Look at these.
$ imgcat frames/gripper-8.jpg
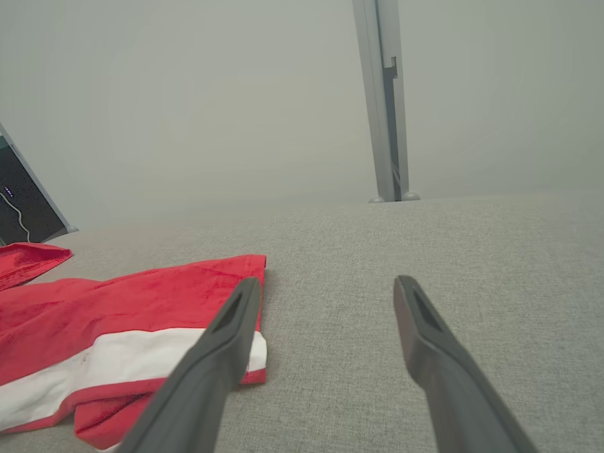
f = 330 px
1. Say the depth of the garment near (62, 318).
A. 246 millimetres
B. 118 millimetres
A
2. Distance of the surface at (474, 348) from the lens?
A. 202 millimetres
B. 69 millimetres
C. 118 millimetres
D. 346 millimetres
A
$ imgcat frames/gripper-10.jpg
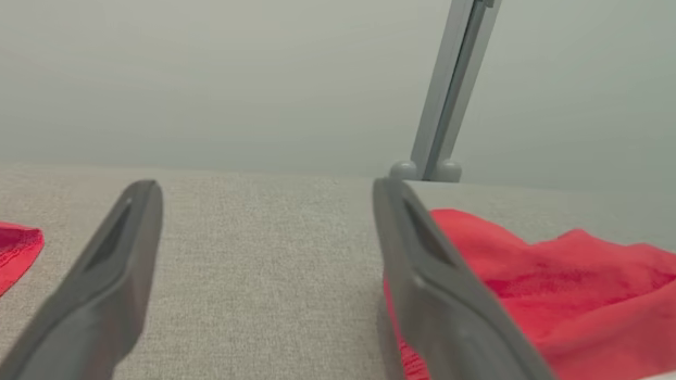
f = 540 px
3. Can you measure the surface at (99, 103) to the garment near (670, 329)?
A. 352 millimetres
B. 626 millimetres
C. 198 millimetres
B
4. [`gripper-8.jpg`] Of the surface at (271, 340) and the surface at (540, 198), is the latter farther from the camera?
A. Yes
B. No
A
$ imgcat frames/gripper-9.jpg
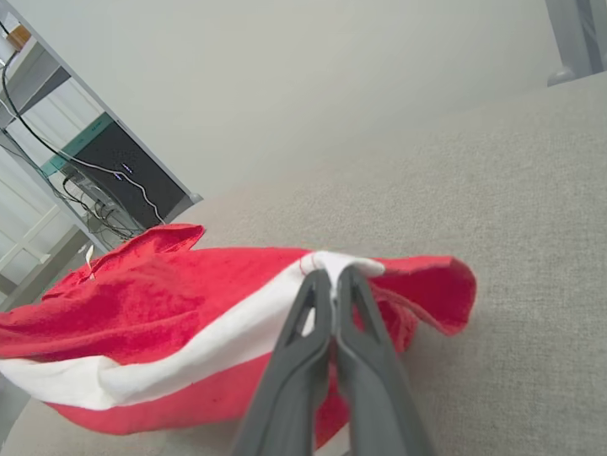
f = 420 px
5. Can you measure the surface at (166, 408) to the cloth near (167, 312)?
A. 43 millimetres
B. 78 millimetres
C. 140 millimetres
B
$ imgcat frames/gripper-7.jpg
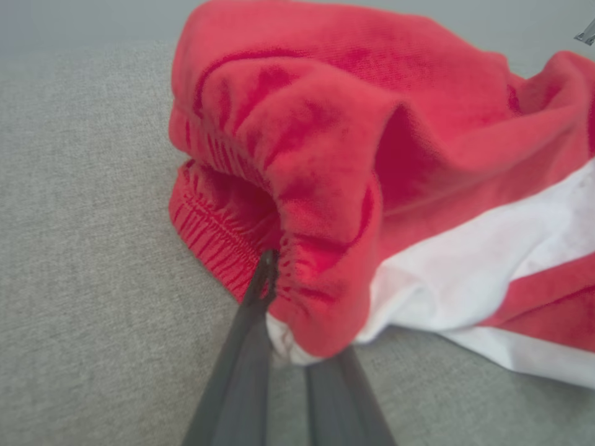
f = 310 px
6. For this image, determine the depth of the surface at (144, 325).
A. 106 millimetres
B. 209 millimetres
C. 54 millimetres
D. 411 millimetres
A
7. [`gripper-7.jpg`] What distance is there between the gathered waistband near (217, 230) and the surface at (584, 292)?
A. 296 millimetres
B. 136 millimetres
B
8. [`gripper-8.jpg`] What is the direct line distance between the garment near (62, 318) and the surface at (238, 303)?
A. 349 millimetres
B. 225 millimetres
B
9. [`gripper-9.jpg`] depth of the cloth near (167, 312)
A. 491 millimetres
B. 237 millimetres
B
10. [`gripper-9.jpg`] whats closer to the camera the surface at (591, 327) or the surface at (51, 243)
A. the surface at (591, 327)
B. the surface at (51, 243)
A
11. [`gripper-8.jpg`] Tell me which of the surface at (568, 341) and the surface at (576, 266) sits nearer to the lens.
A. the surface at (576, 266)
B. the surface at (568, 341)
B
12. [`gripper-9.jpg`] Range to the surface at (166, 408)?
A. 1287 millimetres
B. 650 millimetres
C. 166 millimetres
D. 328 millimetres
C
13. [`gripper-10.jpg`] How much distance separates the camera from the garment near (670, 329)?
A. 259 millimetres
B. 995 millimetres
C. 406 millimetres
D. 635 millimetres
A
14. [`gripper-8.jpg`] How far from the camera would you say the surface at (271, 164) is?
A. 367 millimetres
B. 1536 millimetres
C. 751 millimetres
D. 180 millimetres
C
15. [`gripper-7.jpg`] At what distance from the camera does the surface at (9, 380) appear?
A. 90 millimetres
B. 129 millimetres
A
